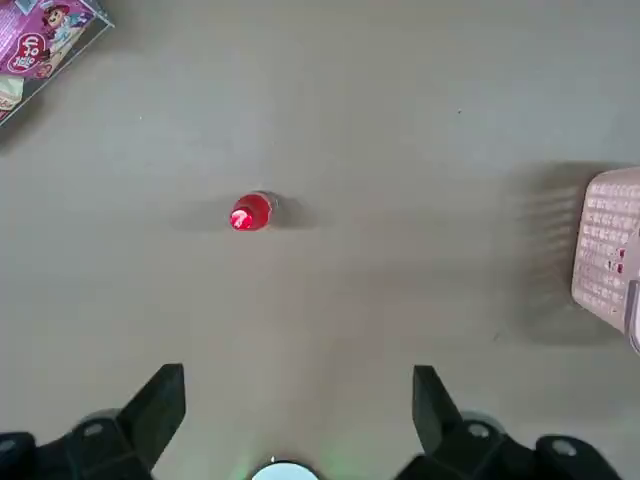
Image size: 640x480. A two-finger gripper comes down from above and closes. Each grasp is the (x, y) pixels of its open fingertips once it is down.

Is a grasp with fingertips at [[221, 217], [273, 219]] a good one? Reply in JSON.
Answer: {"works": true}

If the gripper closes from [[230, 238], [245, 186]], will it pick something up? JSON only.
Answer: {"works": true}

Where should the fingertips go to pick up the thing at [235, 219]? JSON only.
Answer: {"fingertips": [[236, 194], [264, 234]]}

